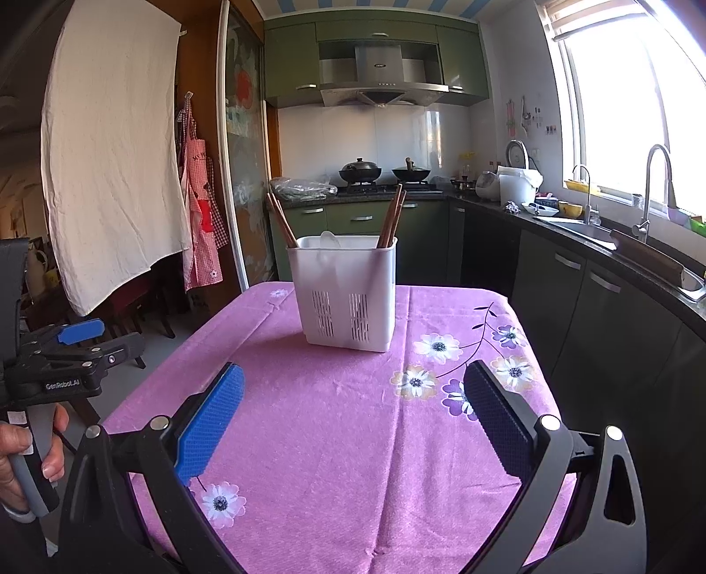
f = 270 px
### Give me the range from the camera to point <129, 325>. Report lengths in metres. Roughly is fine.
That's 1.79 metres.

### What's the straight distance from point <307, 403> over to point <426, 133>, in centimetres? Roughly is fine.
They're about 243 centimetres apart.

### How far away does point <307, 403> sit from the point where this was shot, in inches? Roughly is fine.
12 inches.

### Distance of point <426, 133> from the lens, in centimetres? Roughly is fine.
Point <426, 133> sits about 205 centimetres away.

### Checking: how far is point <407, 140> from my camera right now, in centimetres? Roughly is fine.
Approximately 207 centimetres.

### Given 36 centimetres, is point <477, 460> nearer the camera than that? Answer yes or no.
yes

